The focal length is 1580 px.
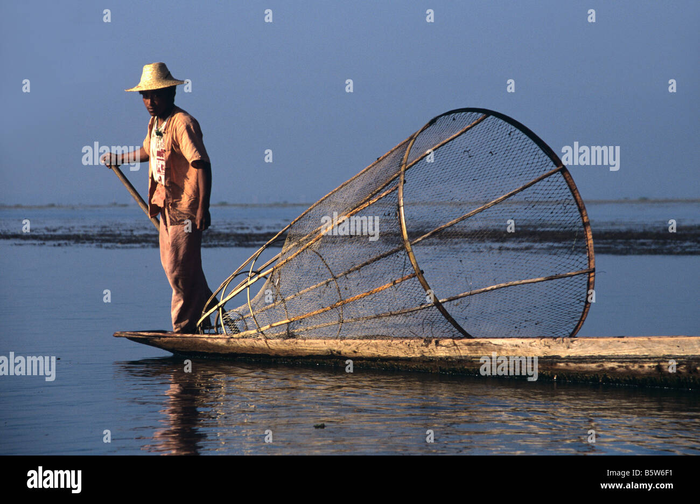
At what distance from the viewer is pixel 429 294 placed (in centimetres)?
1305

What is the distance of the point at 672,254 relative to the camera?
37.5 meters

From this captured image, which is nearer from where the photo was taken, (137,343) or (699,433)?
(699,433)

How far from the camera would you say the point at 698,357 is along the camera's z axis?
11453 mm

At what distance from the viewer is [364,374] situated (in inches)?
544

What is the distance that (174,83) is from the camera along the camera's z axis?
1448 centimetres

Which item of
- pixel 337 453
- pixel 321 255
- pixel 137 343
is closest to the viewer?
pixel 337 453

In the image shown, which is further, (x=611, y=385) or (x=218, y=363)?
(x=218, y=363)

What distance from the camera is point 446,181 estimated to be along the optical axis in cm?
1434

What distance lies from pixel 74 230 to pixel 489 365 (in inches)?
2520

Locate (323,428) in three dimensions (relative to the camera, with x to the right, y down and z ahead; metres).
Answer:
(-0.17, 1.16, 10.37)

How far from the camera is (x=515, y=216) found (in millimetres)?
15312

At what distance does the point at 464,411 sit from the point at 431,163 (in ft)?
11.8

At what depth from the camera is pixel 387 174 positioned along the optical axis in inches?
564

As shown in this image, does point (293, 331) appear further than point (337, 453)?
Yes

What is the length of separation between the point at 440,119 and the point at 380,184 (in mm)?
877

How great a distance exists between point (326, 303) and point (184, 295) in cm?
154

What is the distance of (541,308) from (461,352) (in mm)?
1881

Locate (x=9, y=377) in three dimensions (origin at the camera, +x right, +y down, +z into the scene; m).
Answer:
(-2.98, 1.10, 13.86)

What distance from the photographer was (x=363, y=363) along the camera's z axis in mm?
14109

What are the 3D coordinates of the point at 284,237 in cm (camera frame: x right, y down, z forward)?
(-69, -15, 1664)

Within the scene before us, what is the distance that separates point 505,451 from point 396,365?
181 inches

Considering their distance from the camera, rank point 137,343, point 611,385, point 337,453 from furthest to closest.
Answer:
point 137,343 → point 611,385 → point 337,453
